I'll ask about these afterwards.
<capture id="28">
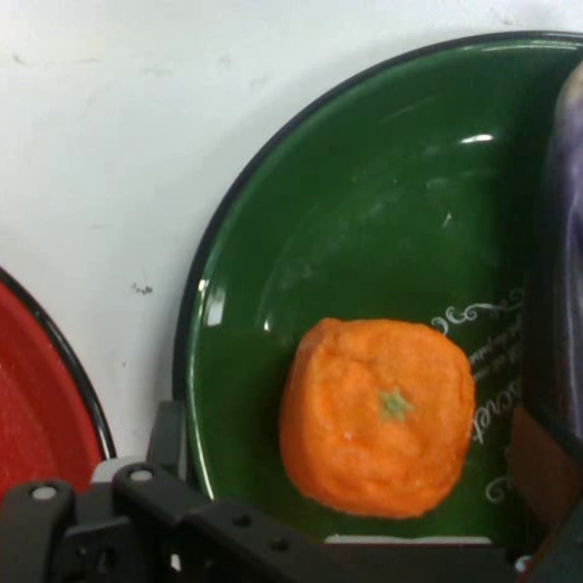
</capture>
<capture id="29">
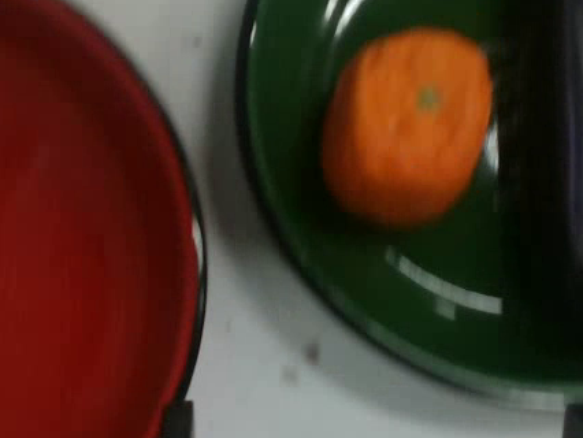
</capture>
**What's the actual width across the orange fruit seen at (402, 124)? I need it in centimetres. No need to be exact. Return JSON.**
{"estimate_cm": 5}

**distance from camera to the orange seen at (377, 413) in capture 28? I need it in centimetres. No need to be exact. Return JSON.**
{"estimate_cm": 20}

